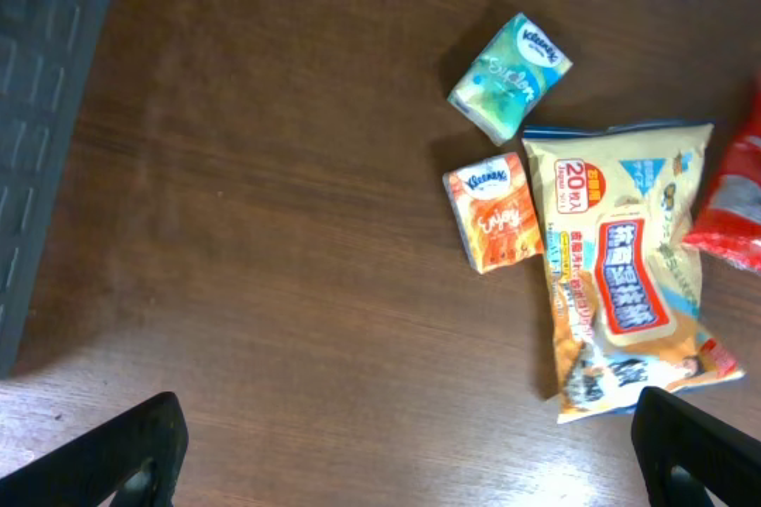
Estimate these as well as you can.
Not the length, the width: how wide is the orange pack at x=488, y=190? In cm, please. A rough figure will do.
5 centimeters
